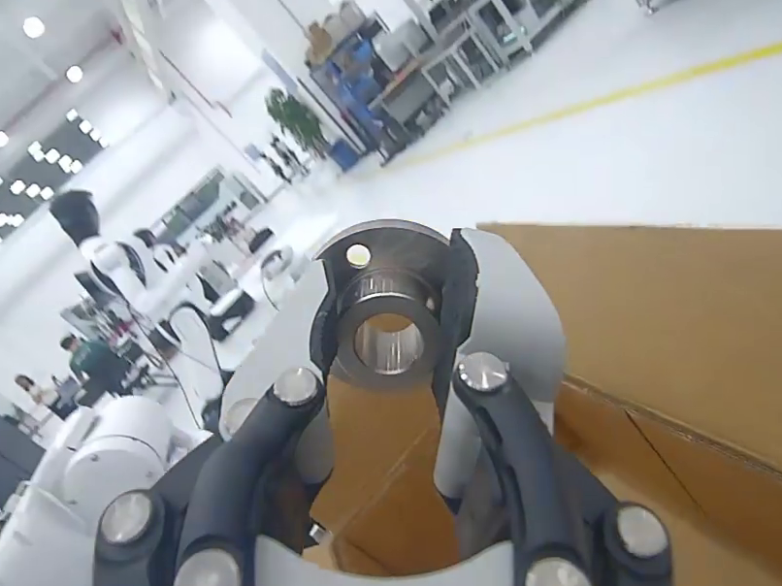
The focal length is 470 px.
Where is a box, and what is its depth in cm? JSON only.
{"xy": [746, 386], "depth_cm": 21.7}
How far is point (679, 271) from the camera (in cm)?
23.2
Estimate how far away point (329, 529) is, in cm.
37.5
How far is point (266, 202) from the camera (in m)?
7.08
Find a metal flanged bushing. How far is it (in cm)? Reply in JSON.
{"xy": [388, 269], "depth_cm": 13.0}
